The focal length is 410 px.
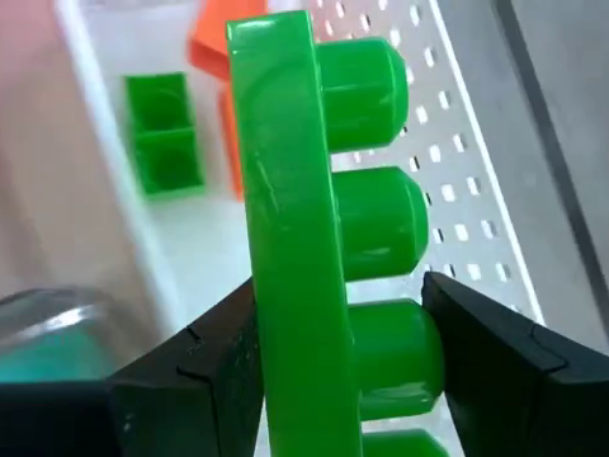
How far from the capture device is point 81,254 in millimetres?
237

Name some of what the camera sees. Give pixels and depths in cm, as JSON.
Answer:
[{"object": "long green studded block", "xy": [293, 191], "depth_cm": 8.0}, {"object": "small green block", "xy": [160, 127], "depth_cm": 22.4}]

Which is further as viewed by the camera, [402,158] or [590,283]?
[590,283]

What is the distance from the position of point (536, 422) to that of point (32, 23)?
302 millimetres

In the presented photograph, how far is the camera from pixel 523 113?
4.696ft

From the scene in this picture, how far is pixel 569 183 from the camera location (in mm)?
1448

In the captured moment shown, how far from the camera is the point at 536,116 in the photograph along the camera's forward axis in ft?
4.738

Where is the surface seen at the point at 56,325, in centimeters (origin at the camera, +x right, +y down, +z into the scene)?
(-13.6, 5.3, 23.0)

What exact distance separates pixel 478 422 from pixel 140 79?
8.61 inches

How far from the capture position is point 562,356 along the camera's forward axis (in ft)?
0.203

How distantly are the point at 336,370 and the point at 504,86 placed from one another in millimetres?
1603

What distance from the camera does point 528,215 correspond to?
4.542 feet

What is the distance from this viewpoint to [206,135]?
0.257 m

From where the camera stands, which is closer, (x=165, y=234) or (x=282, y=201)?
(x=282, y=201)

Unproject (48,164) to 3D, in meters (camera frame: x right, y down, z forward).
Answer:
(-0.145, -0.036, 0.236)

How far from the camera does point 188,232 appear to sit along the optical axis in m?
0.248

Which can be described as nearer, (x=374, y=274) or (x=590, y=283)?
(x=374, y=274)
